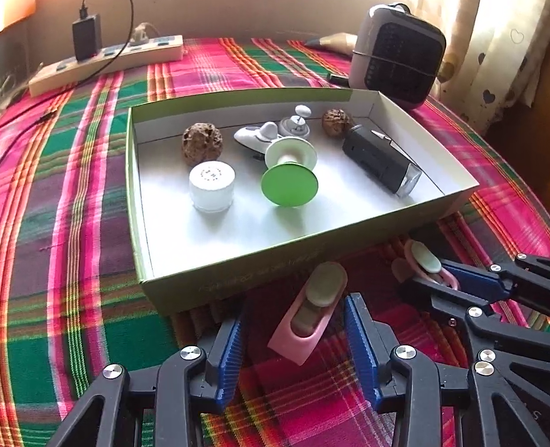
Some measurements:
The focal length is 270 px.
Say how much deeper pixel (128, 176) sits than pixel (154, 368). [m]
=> 0.046 meters
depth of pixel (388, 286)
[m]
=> 0.146 meters
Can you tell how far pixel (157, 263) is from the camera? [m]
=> 0.132 meters
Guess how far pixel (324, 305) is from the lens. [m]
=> 0.112 meters
